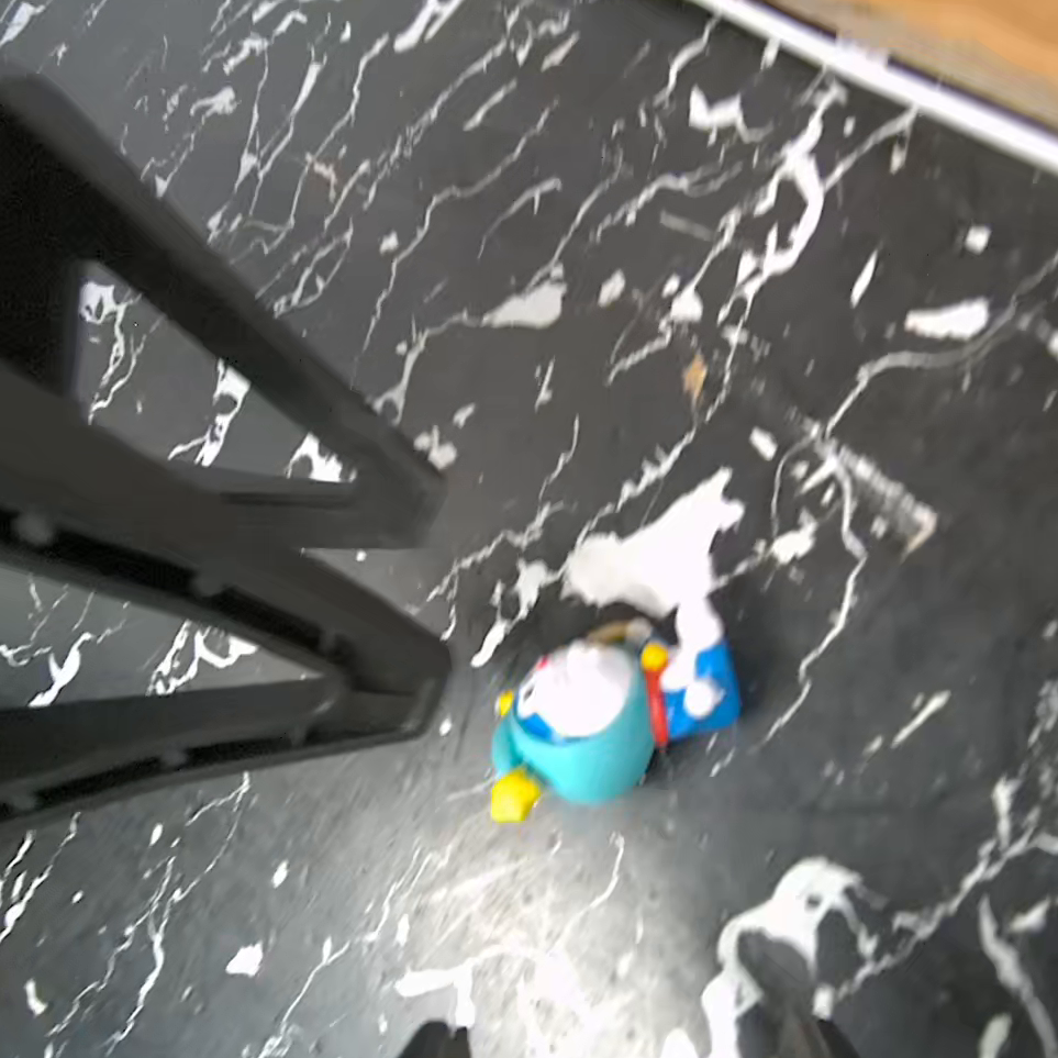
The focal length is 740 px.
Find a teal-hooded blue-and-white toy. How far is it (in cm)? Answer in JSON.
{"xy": [619, 693], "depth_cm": 13.5}
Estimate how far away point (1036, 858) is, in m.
0.125
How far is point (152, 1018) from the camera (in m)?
0.181
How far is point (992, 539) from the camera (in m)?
0.139
